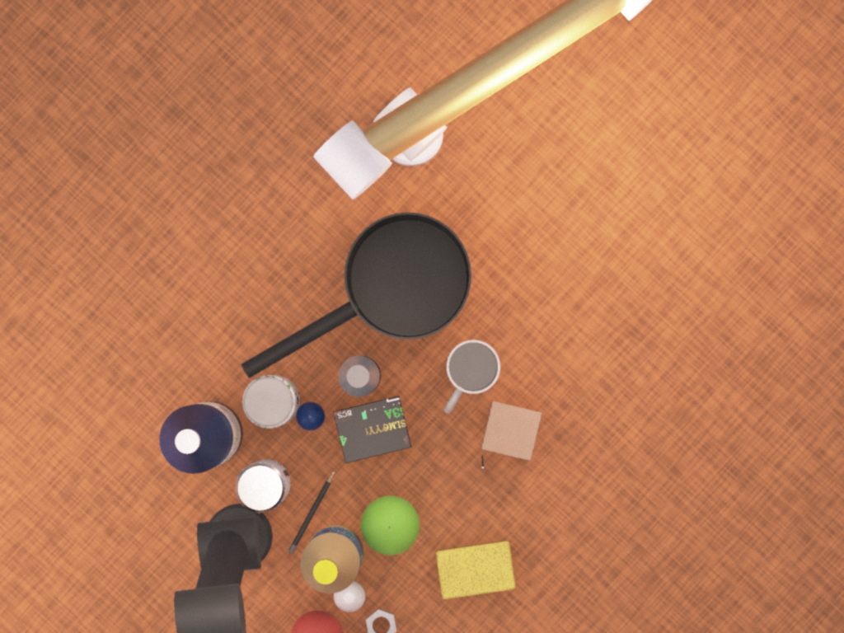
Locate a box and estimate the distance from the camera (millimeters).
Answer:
(372,429), 3308 millimeters

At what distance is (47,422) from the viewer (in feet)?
10.954

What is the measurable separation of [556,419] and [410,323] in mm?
241

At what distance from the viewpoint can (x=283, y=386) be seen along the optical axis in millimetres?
3215

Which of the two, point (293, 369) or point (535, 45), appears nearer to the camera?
point (535, 45)

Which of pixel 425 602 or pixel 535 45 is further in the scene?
pixel 425 602

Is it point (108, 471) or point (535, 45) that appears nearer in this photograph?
point (535, 45)

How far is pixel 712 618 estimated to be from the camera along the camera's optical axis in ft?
10.913

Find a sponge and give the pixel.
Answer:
(475, 569)

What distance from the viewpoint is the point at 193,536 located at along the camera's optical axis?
10.940 feet

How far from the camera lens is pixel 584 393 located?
10.935ft

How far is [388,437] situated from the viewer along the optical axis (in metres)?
3.307

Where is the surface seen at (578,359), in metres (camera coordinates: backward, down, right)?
(-3.334, 0.059, 0.214)

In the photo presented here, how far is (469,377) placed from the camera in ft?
10.927

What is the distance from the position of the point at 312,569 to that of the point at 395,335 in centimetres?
36.2

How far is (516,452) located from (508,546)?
5.15 inches

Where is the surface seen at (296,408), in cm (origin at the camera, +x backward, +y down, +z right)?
(-327.6, 12.4, -16.9)

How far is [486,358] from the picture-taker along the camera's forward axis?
10.928ft

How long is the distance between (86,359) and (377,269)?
0.418 metres
